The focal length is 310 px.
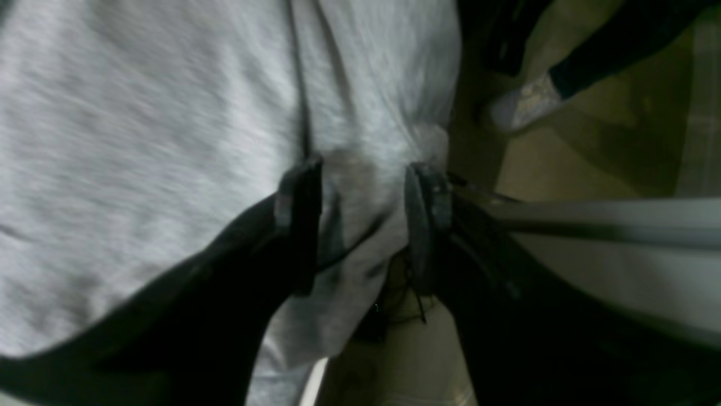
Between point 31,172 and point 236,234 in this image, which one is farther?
point 31,172

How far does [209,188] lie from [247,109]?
0.112 feet

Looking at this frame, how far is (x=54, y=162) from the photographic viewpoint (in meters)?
0.105

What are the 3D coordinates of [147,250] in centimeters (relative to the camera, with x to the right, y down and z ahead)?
(-8.3, 1.7, 11.6)

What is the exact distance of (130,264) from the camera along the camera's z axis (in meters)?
0.114

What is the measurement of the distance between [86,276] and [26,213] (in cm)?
2.8

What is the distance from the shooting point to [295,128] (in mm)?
121

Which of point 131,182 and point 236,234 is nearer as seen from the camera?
point 236,234

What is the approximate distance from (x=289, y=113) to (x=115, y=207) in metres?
0.073

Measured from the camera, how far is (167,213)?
0.117 m

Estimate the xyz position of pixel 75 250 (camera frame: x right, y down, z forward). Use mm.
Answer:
(-104, 16, 108)

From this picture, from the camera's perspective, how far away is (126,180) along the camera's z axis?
11.3 centimetres

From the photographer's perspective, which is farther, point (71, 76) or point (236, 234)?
point (71, 76)

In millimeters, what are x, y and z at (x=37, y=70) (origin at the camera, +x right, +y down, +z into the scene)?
(-113, -47, 103)

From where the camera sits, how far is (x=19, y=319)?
10.3 centimetres

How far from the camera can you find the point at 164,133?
0.379 feet

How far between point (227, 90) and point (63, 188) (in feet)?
0.220

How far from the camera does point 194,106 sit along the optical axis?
11.8 centimetres

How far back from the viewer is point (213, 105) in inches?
4.68

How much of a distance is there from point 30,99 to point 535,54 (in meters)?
1.093
